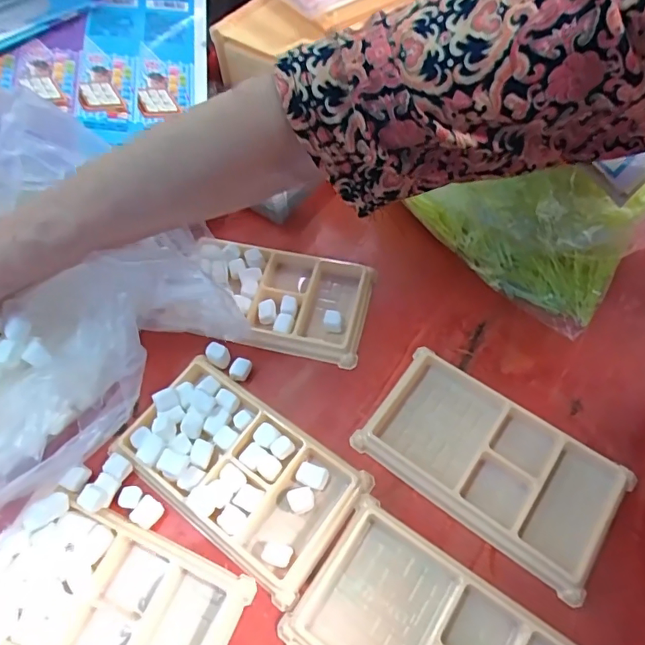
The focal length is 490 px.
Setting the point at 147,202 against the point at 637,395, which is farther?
the point at 637,395

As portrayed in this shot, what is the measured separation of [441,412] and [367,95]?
0.19 meters

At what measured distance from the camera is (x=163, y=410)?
289 mm

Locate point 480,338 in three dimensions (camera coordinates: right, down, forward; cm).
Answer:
(10.5, 1.1, 32.3)

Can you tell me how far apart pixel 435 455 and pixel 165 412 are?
161mm

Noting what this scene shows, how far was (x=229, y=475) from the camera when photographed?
0.905ft

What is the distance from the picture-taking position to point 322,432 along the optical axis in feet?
0.97

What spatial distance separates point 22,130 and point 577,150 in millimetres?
293

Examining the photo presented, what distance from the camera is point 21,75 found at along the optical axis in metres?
0.36

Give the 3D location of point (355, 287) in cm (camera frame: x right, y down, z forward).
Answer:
(2.3, -2.5, 34.9)

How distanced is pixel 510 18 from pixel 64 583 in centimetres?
33.0

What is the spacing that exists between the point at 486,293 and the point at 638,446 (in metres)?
0.13

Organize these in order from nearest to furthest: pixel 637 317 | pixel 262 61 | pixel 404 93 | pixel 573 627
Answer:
pixel 404 93, pixel 573 627, pixel 637 317, pixel 262 61

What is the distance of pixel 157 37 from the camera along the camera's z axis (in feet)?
1.31

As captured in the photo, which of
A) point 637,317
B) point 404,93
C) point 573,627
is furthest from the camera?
point 637,317

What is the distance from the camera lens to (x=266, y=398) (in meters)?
0.31

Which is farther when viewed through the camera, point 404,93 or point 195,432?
point 195,432

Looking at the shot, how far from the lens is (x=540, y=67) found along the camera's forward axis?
19.1 cm

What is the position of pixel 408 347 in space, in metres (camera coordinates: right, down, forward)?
(0.057, 0.017, 0.324)

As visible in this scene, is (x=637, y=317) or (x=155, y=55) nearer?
(x=637, y=317)

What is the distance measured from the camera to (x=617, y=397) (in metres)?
0.29

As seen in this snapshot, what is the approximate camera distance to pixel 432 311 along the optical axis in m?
0.34

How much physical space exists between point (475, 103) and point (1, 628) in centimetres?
32.8
